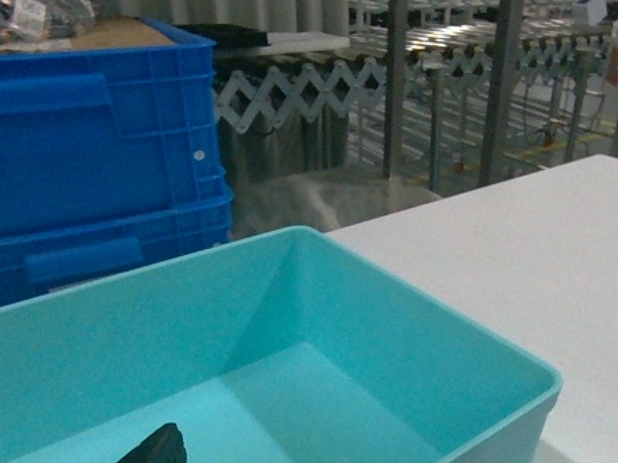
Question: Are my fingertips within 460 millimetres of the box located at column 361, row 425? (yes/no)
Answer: yes

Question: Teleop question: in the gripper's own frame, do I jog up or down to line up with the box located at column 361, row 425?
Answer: down

